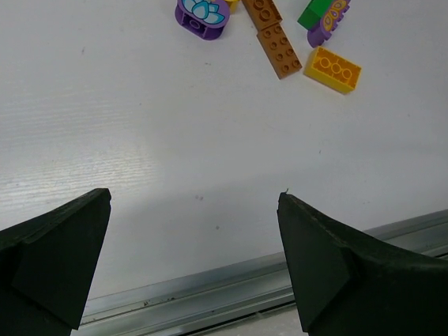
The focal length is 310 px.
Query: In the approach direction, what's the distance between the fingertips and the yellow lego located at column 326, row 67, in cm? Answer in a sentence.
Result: Depth-wise, along the approach, the yellow lego located at column 326, row 67 lies in front of the fingers by 25.1 cm.
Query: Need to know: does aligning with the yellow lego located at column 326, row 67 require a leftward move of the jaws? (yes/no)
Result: No
